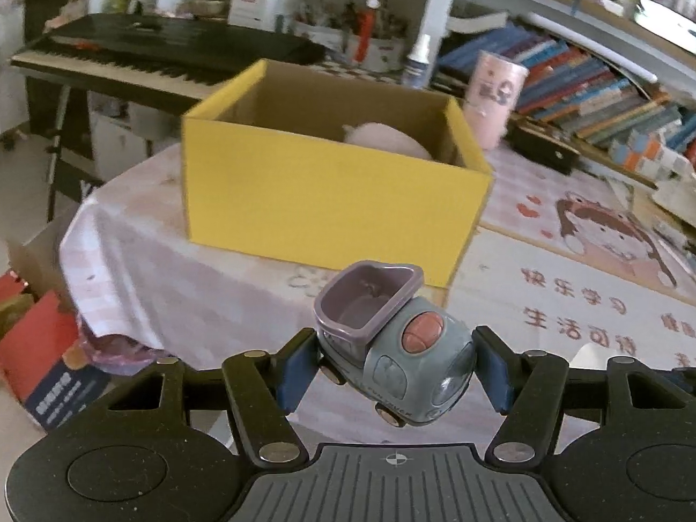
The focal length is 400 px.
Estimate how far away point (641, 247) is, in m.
0.551
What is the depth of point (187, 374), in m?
0.086
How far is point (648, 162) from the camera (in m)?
0.743
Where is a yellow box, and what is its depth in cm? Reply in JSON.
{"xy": [276, 184], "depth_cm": 29.3}
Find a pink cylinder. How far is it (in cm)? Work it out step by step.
Pixel: (493, 92)
Opposite edges: (466, 92), (512, 110)
Size in the image = √((512 - 466)² + (110 - 92)²) = 49 px
Real size ≈ 8.4 cm
Distance from the camera = focal length · real size / size in the image = 400 · 8.4 / 49 = 68.6 cm
